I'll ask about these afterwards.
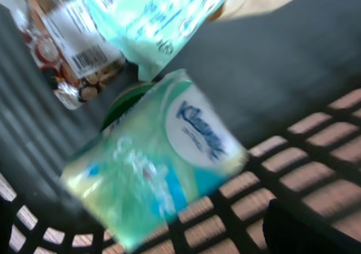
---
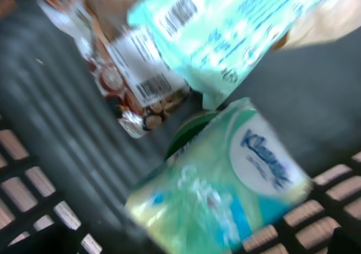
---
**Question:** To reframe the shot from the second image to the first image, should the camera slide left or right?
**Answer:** right

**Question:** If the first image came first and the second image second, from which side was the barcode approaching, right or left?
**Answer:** left

